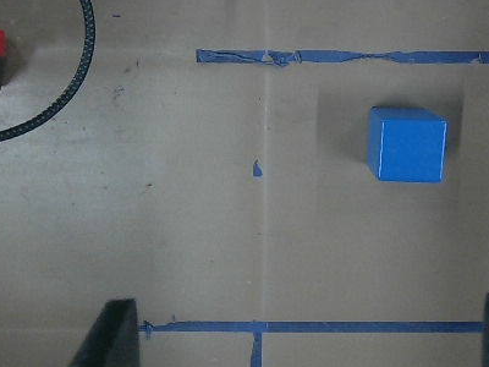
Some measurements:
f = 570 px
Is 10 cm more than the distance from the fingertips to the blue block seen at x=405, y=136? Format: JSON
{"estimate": false}
